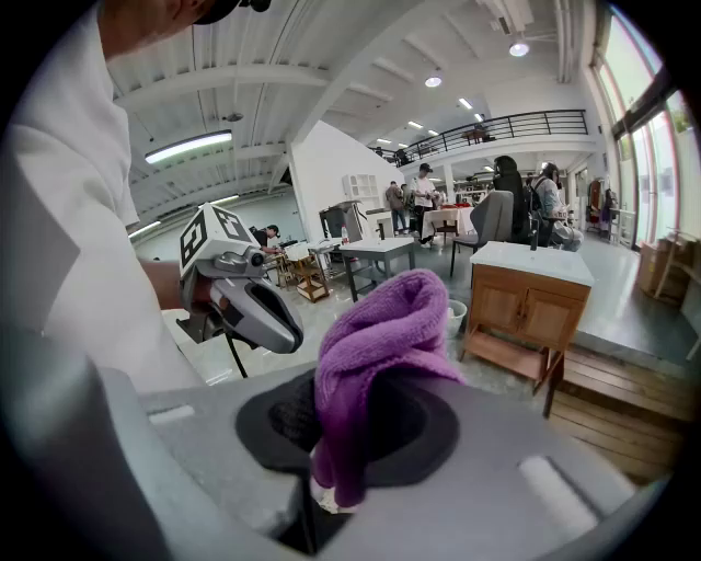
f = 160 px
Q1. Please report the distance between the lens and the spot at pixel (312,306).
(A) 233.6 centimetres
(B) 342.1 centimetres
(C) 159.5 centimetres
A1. (A) 233.6 centimetres

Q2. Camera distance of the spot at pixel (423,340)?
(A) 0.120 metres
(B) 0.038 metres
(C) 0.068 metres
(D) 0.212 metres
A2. (C) 0.068 metres

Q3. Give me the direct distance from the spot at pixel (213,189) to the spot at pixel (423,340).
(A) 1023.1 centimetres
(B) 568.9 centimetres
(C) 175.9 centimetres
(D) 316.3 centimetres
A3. (B) 568.9 centimetres

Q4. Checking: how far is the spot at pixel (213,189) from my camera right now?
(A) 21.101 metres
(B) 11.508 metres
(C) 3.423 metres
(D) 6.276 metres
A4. (C) 3.423 metres

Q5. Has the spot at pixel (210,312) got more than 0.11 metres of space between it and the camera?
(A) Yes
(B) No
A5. (A) Yes

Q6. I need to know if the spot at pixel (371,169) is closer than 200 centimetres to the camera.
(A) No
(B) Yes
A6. (A) No

